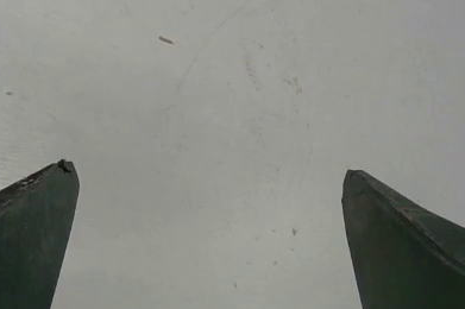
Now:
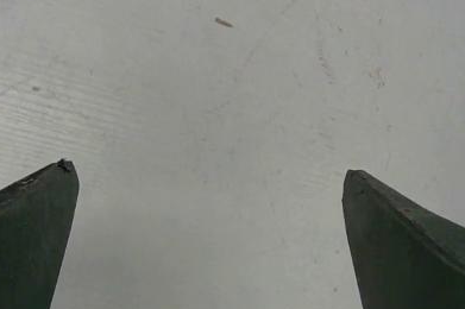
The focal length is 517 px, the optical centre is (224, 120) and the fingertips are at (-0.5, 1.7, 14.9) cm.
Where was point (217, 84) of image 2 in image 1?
[164, 90]
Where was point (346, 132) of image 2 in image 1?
[273, 130]
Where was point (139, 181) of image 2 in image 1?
[102, 171]
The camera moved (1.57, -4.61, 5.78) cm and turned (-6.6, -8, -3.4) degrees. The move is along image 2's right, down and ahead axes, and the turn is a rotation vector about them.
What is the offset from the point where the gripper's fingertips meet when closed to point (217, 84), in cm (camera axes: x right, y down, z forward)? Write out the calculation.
Match in image 1: (164, 90)
Lens distortion: small
Corrected for the turn = (164, 90) rotated by (6.6, 8, 3.4) degrees = (240, 28)
Shift in y = 28 - 84 = -56 px
Pixels from centre = 28 - 120 = -92 px
Depth = (focal length × move down - pixels from centre × move ahead) / shift = (517 × (-4.61) - (-92) × 5.78) / (-56) = (-2383.37 - (-531.76)) / (-56) = -1851.61 / (-56) = 33.1 cm
Right of the camera = (x - centre x) × depth / focal length = (217 - 224) × 33.1 / 517 = -0.4 cm
Down from the camera = (y - centre y) × depth / focal length = (84 - 120) × 33.1 / 517 = -2.3 cm
Offset = (right, down, depth) - fingertips = (-0.4, -2.3, 33.1) - (-0.5, 1.7, 14.9) = (0.1, -4.0, 18.2) cm
Is that point where the fingertips would close? no
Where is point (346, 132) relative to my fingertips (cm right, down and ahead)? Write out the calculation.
Match in image 1: (273, 130)
Lens distortion: small
Corrected for the turn = (273, 130) rotated by (6.6, 8, 3.4) degrees = (349, 75)
Shift in y = 75 - 132 = -57 px
Pixels from centre = 75 - 120 = -45 px
Depth = (focal length × move down - pixels from centre × move ahead) / shift = (517 × (-4.61) - (-45) × 5.78) / (-57) = (-2383.37 - (-260.1)) / (-57) = -2123.27 / (-57) = 37.3 cm
Right of the camera = (x - centre x) × depth / focal length = (346 - 224) × 37.3 / 517 = 8.8 cm
Down from the camera = (y - centre y) × depth / focal length = (132 - 120) × 37.3 / 517 = 0.9 cm
Offset = (right, down, depth) - fingertips = (8.8, 0.9, 37.3) - (-0.5, 1.7, 14.9) = (9.3, -0.8, 22.4) cm
Is that point where the fingertips would close? no
